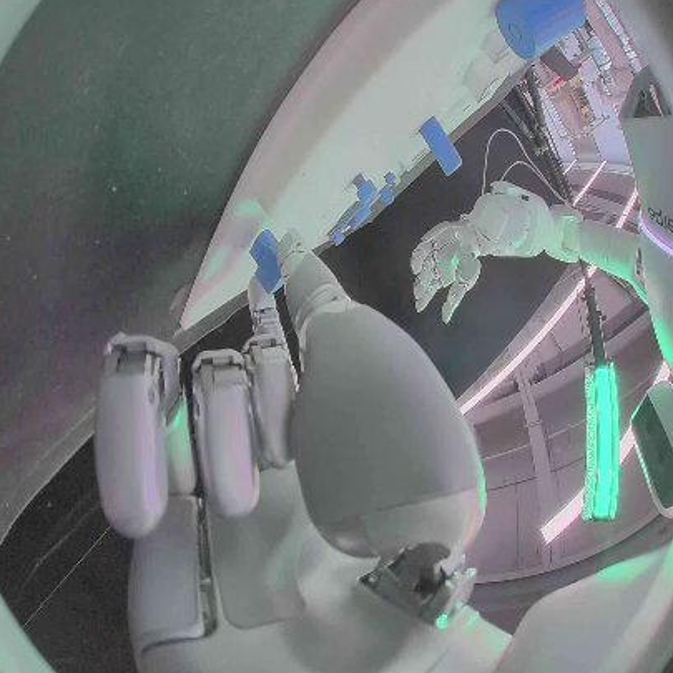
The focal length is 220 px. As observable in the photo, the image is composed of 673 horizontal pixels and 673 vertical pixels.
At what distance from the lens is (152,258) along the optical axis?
7.3 cm

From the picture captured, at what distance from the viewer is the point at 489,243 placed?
30.8 cm

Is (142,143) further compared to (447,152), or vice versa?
(447,152)

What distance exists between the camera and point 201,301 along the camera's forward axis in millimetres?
156

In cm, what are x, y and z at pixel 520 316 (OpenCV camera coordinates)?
(123.0, -9.4, 120.5)

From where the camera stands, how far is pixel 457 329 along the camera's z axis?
48.99 inches

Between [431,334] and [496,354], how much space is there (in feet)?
1.73

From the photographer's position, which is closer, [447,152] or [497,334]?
[447,152]

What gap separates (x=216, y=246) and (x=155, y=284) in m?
0.04

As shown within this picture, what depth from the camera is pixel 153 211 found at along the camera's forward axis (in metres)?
0.06

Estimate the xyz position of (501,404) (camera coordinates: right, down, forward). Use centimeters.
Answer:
(222.5, 74.6, 252.5)

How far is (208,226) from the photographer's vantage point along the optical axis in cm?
9.1

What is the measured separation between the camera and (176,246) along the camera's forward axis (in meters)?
0.08

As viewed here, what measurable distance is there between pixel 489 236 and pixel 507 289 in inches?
46.18

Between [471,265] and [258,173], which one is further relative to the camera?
[471,265]

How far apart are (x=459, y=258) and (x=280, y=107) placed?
360 millimetres

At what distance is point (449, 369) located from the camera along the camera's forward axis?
134.2 centimetres

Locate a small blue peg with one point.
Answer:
(266, 255)
